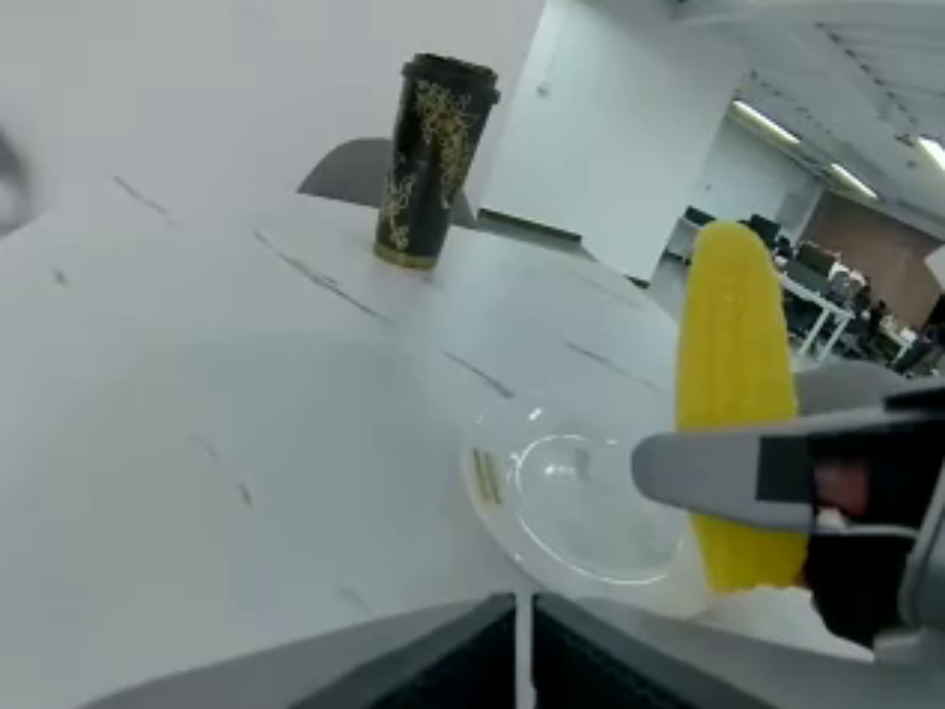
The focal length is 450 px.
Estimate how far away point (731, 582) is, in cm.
14.5
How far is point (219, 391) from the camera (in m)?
0.198
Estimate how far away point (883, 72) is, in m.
2.659
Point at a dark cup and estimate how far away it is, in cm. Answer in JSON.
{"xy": [433, 162], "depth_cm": 35.7}
